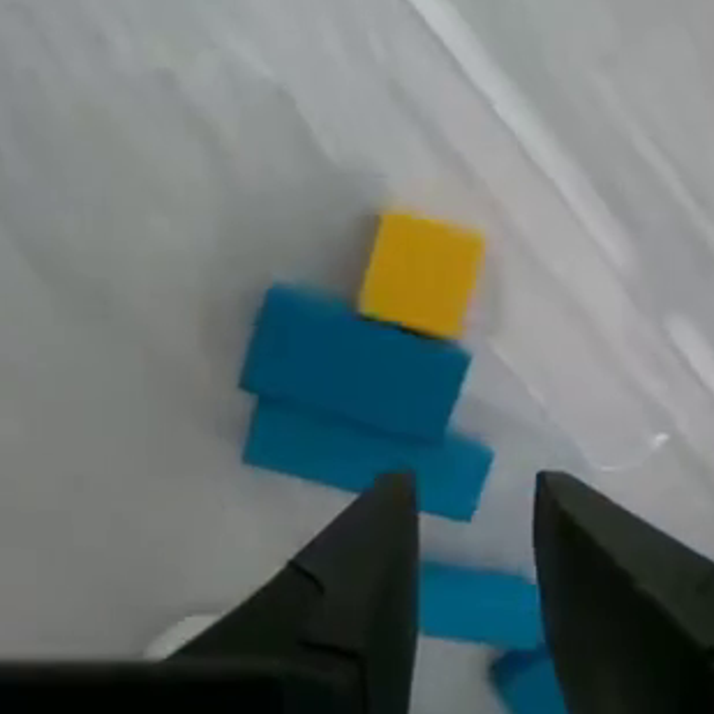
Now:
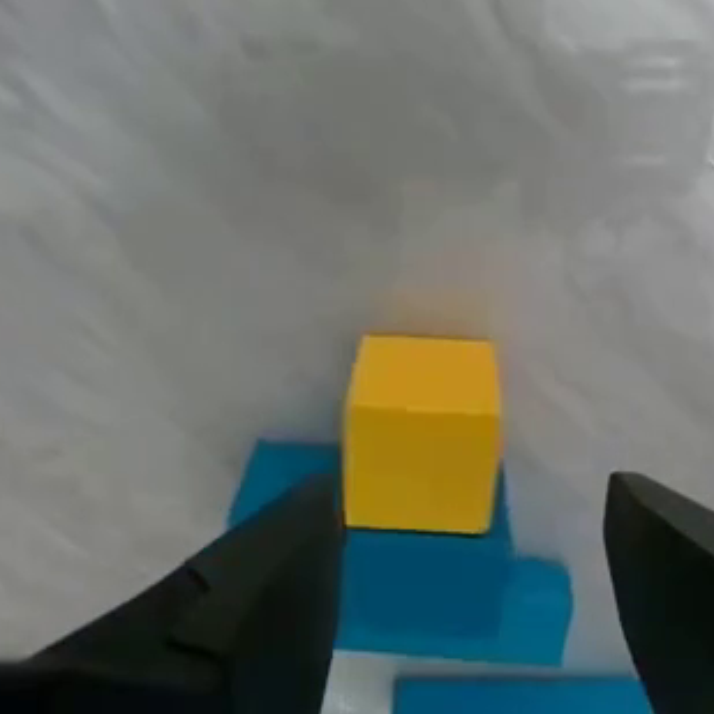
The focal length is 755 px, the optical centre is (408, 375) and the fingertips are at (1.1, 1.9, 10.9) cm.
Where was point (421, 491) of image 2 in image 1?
[417, 295]
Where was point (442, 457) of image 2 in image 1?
[438, 274]
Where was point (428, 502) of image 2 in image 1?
[420, 306]
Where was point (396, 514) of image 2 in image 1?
[396, 309]
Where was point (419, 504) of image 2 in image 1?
[413, 306]
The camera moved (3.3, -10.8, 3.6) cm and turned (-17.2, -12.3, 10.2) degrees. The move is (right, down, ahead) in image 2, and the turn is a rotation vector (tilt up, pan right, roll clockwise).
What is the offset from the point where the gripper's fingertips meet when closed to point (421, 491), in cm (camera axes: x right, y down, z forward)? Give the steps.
In image 1: (417, 295)
Lens distortion: small
With the camera's turn undone = (417, 295) rotated by (17.2, 12.3, -10.2) degrees = (552, 30)
Shift in y = 30 - 491 = -461 px
Pixels from centre = 30 - 375 = -345 px
Depth = (focal length * move down - pixels from centre * move ahead) / shift = (755 * (-10.8) - (-345) * 3.6) / (-461) = (-8154 - (-1242)) / (-461) = -6912 / (-461) = 15.0 cm
Right of the camera = (x - centre x) * depth / focal length = (421 - 408) * 15.0 / 755 = 0.3 cm
Down from the camera = (y - centre y) * depth / focal length = (491 - 375) * 15.0 / 755 = 2.3 cm
From the fingertips = (right, down, depth) - fingertips = (0.3, 2.3, 15.0) - (1.1, 1.9, 10.9) = (-0.8, 0.4, 4.1) cm
Between the fingers? no
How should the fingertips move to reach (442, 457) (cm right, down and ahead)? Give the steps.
In image 1: (438, 274)
Lens distortion: small
With the camera's turn undone = (438, 274) rotated by (17.2, 12.3, -10.2) degrees = (572, -1)
Shift in y = -1 - 457 = -458 px
Pixels from centre = -1 - 375 = -376 px
Depth = (focal length * move down - pixels from centre * move ahead) / shift = (755 * (-10.8) - (-376) * 3.6) / (-458) = (-8154 - (-1353.6)) / (-458) = -6800.4 / (-458) = 14.8 cm
Right of the camera = (x - centre x) * depth / focal length = (442 - 408) * 14.8 / 755 = 0.7 cm
Down from the camera = (y - centre y) * depth / focal length = (457 - 375) * 14.8 / 755 = 1.6 cm
From the fingertips = (right, down, depth) - fingertips = (0.7, 1.6, 14.8) - (1.1, 1.9, 10.9) = (-0.4, -0.3, 3.9) cm
Between the fingers? no
